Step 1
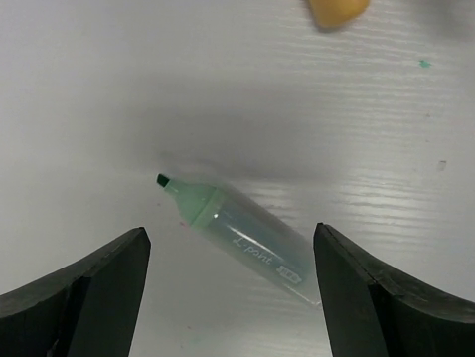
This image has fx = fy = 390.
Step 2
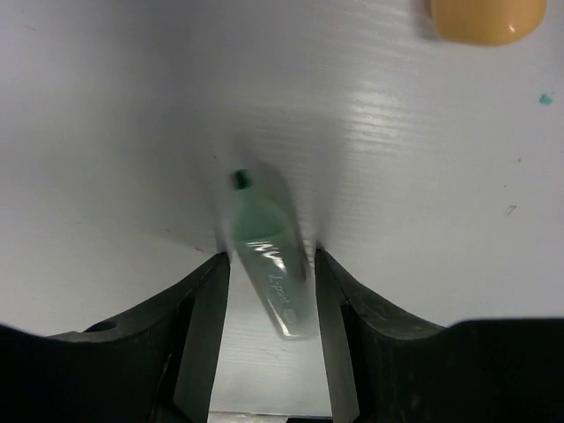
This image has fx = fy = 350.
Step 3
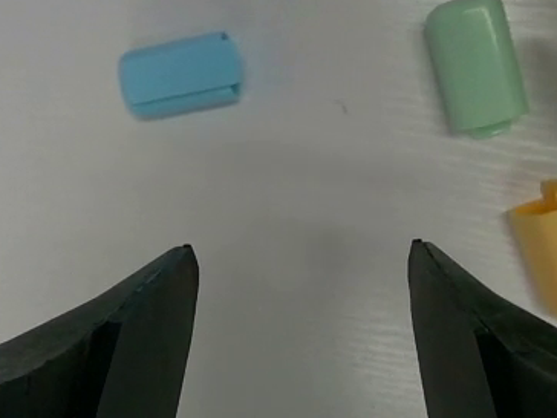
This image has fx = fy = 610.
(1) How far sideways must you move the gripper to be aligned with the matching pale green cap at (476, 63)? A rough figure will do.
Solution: Right by 5cm
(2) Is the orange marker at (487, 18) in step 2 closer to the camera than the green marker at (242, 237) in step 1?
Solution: Yes
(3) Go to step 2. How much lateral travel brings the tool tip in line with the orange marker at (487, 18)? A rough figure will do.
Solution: Right by 5cm
